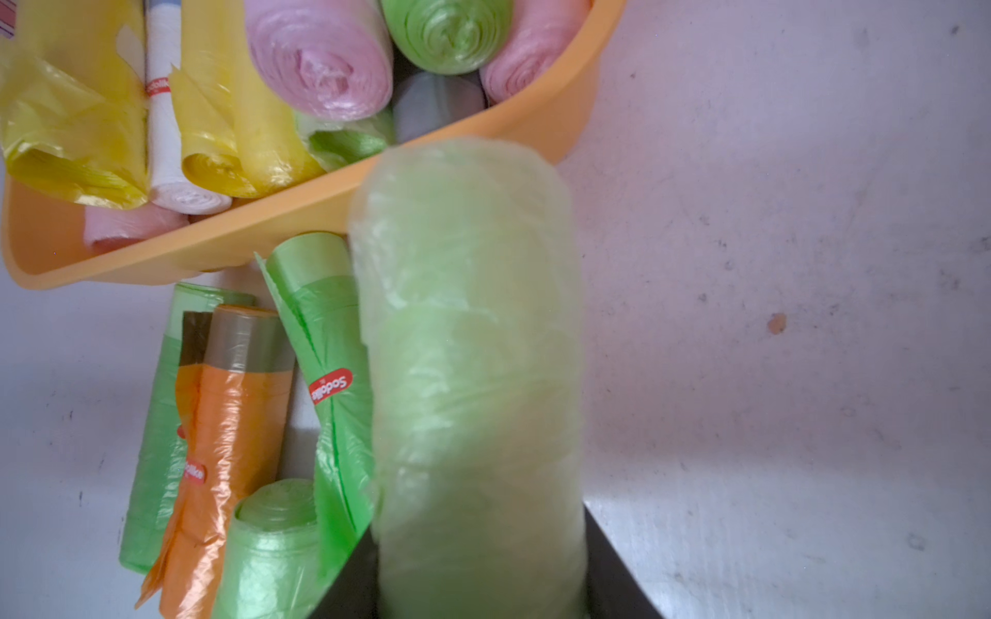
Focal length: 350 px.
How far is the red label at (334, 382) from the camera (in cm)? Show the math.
Actual span ≈ 2.2 cm
Edge pixels: (310, 395), (352, 374)
Span in pixels = √((352 - 310)² + (395 - 374)²) = 47 px
Distance from the camera = focal length · actual span / span in pixels = 350 · 2.2 / 47 = 16.4 cm
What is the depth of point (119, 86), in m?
0.20
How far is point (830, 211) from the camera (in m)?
0.14
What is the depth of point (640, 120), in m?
0.16
